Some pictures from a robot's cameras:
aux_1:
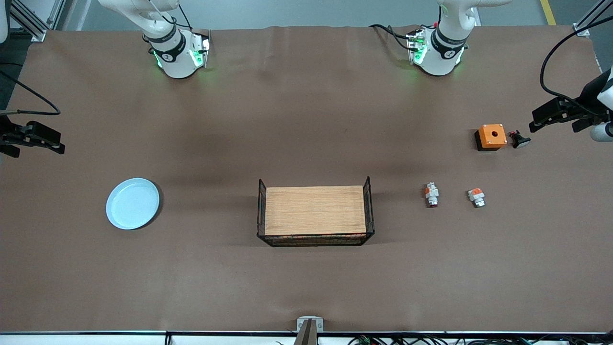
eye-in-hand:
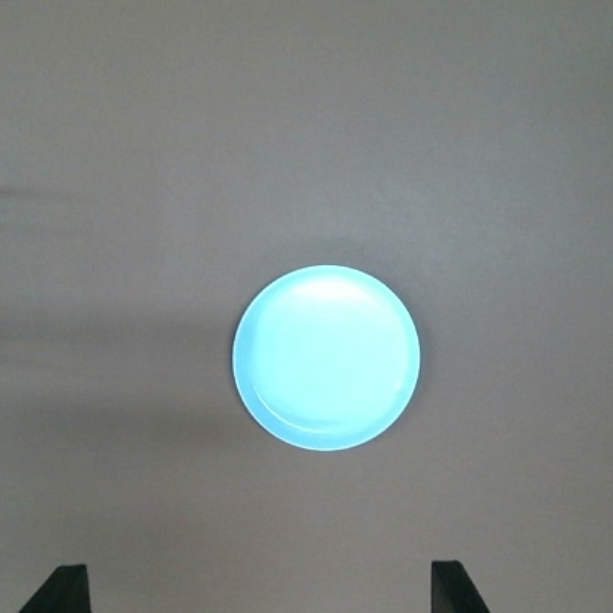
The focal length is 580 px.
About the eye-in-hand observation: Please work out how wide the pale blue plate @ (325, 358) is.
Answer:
18.8 centimetres
